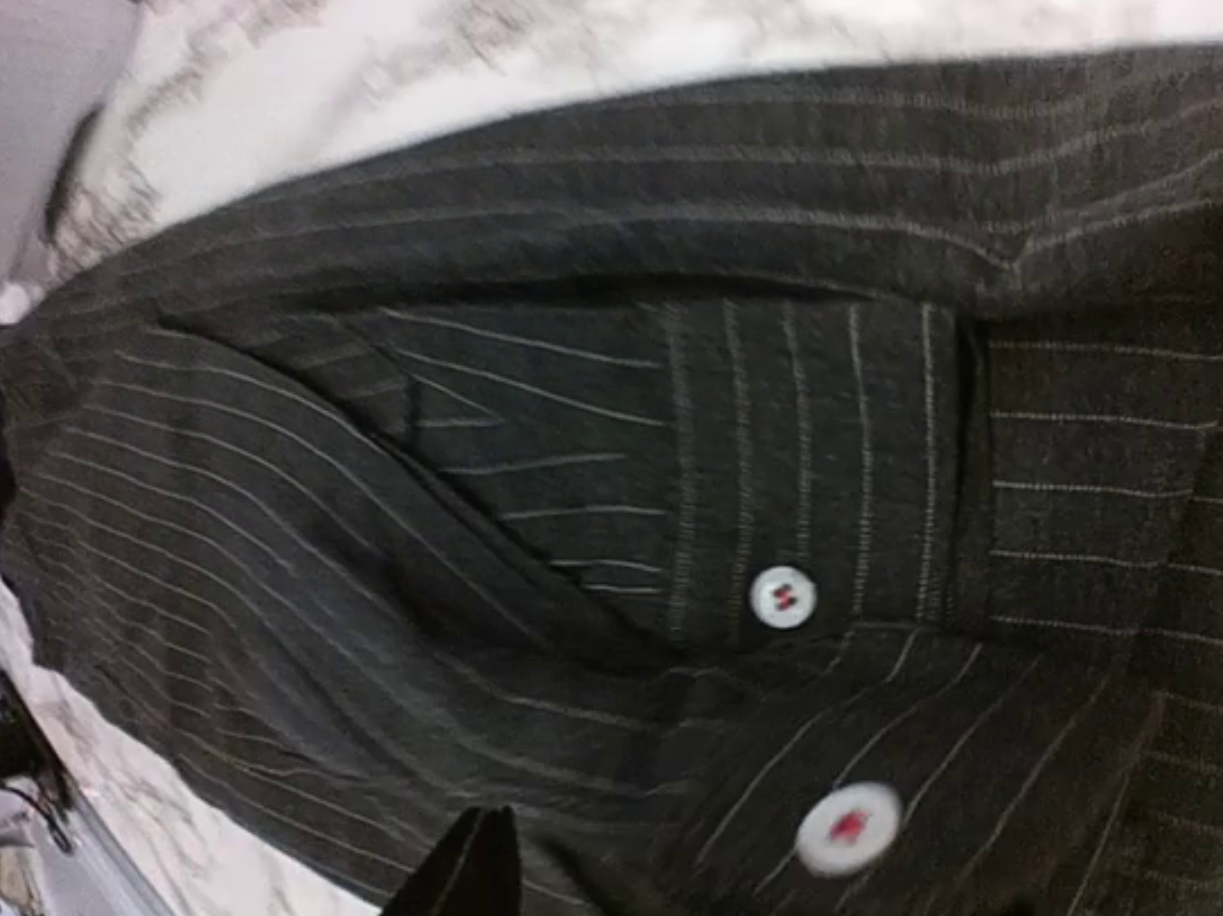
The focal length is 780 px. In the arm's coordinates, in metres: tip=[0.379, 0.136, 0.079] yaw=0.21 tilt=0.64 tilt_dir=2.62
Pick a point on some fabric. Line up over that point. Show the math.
Fabric: pixel (414, 461)
Spot straight below the gripper: (737, 787)
Gap right in the picture ~ -0.101 m
Gap up in the picture ~ 0.046 m
Picture right, in the arm's axes = (cos(yaw), sin(yaw)) = (cos(0.21), sin(0.21)) = (0.978, 0.208)
Picture up, in the arm's axes = (-sin(yaw), cos(yaw)) = (-0.208, 0.978)
Move = gap right * picture right + gap up * picture up = -0.101 * (0.978, 0.208) + 0.046 * (-0.208, 0.978) = (-0.108, 0.024) m
New position = tip + move = (0.379, 0.136) + (-0.108, 0.024) = (0.271, 0.160) m
Distance to move = sqrt((-0.108)**2 + 0.024**2) = 0.111 m
Already lined up (within 0.02 m)? 0.111 >= 0.02, so no
